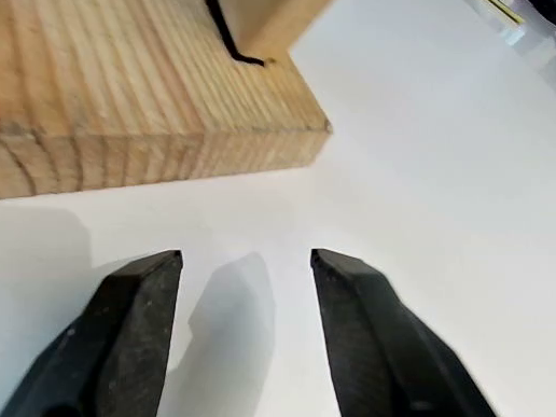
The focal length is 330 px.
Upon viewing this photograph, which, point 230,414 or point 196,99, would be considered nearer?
point 230,414

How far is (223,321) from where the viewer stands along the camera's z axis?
0.331 ft

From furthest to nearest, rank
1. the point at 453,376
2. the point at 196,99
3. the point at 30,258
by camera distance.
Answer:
1. the point at 196,99
2. the point at 30,258
3. the point at 453,376

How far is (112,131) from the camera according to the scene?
0.10 meters

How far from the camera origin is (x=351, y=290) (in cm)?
7.1

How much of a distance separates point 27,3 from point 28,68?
0.03 metres

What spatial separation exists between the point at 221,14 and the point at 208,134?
2.86 inches

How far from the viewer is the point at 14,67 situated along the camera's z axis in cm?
9.4

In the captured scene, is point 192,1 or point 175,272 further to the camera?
point 192,1

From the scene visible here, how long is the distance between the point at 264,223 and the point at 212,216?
0.02 m

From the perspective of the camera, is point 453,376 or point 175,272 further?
point 175,272

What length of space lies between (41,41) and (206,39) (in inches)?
2.46

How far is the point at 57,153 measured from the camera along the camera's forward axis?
0.09m

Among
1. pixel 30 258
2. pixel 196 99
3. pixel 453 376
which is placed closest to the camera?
pixel 453 376

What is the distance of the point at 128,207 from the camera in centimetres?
10.7

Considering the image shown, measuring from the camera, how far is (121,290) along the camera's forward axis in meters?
0.07

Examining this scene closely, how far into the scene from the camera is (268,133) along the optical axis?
0.13 meters

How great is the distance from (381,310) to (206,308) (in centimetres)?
5.7

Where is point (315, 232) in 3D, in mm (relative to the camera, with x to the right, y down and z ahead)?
(15, 10, 135)

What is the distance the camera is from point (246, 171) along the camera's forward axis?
0.450 feet

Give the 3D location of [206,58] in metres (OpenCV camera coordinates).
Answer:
(-0.029, -0.060, 0.137)

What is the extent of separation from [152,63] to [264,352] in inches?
4.27

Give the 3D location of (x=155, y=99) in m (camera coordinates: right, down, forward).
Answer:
(-0.041, -0.036, 0.111)
